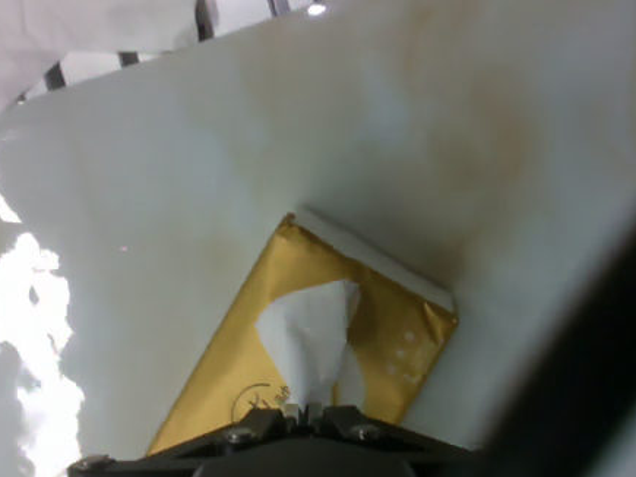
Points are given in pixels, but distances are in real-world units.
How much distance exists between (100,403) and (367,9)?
24.3 cm

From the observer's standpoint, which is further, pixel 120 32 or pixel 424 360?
pixel 120 32

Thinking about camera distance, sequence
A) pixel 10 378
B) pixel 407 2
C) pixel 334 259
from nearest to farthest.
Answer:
pixel 334 259 → pixel 407 2 → pixel 10 378

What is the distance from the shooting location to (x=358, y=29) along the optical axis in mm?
317

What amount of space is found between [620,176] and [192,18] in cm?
21.9

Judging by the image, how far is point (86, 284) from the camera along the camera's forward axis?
1.126ft

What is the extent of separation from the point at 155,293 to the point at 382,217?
0.123 m

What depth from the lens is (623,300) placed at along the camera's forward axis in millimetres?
322

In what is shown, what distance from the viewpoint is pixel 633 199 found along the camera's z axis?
1.034 feet

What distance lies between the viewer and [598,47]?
30.8 centimetres

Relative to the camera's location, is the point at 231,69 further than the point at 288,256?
Yes

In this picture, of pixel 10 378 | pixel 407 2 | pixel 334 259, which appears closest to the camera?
pixel 334 259

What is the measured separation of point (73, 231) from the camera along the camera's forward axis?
1.116 ft

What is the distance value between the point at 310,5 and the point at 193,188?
10.6 centimetres

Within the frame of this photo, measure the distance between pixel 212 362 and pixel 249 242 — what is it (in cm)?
7.1

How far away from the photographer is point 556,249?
32.1cm

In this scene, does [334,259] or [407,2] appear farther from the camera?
[407,2]

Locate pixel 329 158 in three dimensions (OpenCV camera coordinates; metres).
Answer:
(0.006, -0.039, 0.325)

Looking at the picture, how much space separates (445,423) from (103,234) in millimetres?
200

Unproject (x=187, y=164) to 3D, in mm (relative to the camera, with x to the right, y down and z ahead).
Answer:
(-65, -37, 331)

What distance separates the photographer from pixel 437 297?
29.9 centimetres

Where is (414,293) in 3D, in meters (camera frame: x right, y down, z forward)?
(0.041, 0.023, 0.282)

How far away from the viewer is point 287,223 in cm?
28.5
